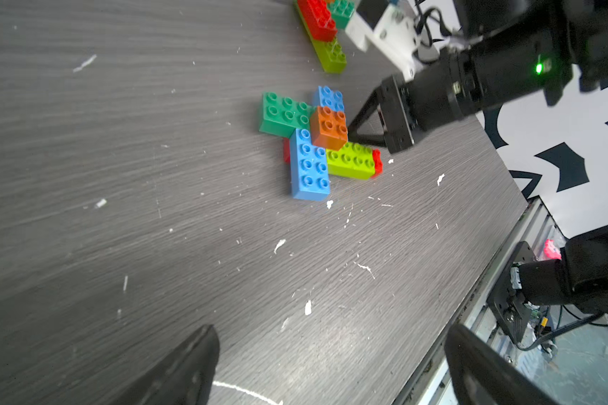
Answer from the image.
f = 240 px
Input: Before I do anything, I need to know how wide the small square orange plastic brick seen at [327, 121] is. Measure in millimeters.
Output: 40 millimeters
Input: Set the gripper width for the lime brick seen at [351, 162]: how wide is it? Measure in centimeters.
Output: 4.0 centimeters
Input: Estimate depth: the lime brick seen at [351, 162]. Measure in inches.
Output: 11.0 inches
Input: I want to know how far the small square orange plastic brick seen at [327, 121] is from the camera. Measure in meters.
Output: 0.254 meters
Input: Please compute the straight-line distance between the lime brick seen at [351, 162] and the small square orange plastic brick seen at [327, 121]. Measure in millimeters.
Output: 52 millimeters
